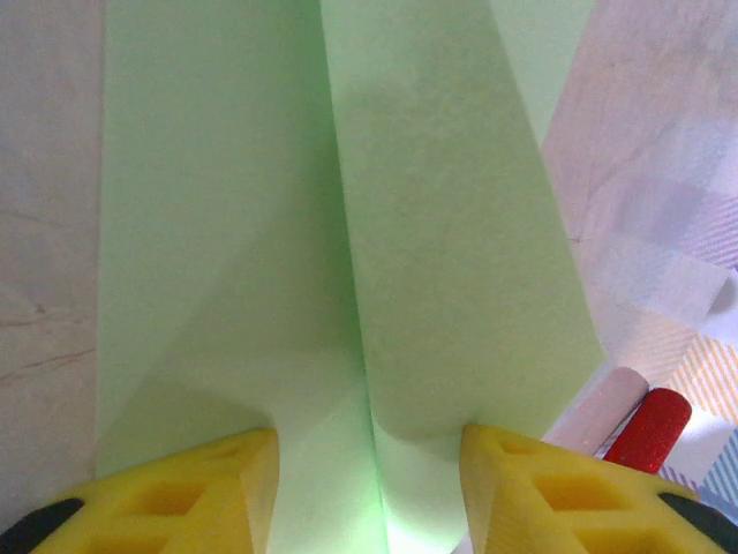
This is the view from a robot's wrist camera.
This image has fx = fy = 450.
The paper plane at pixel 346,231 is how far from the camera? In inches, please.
It's 3.3 inches away.
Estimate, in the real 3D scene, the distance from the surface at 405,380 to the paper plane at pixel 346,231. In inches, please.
That's roughly 1.3 inches.
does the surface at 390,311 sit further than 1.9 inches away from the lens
Yes.
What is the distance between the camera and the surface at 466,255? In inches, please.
Looks like 3.3 inches.
